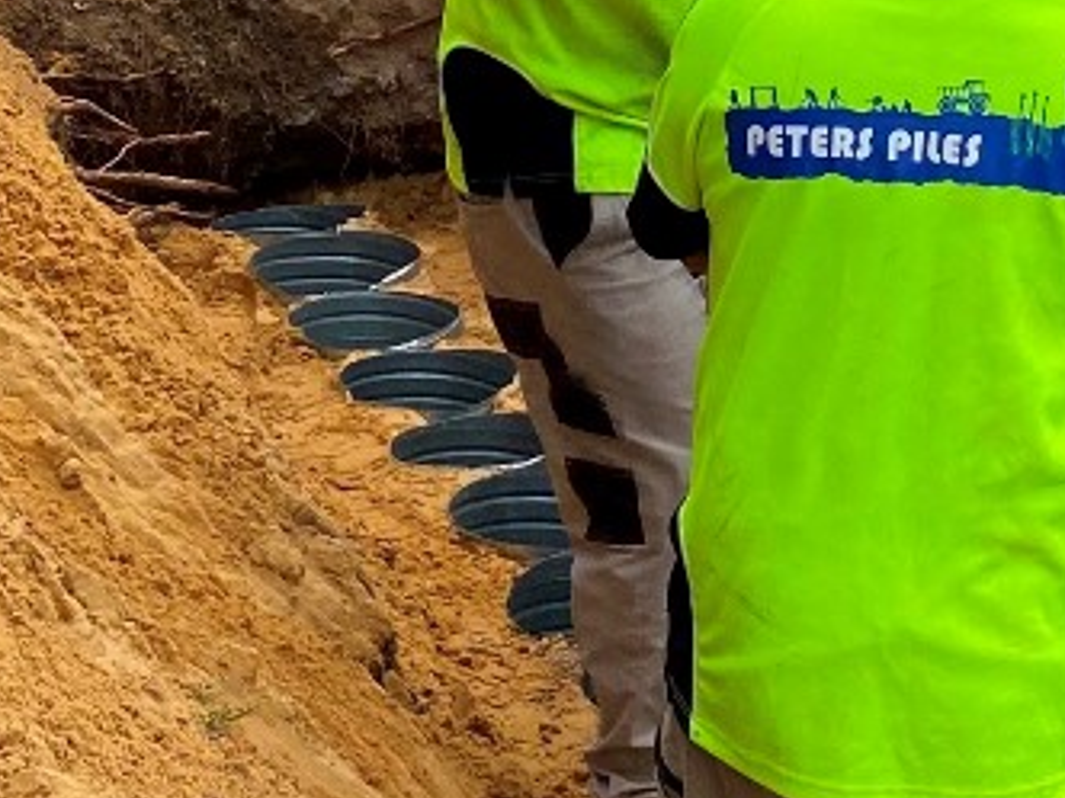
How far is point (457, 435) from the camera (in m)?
6.324
